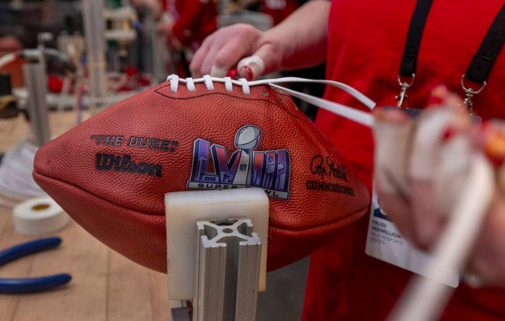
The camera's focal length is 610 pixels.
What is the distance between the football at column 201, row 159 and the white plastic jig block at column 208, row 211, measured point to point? Approximately 4.7 centimetres
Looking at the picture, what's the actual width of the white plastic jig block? Approximately 10.1 centimetres
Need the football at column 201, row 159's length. Approximately 28.6 centimetres
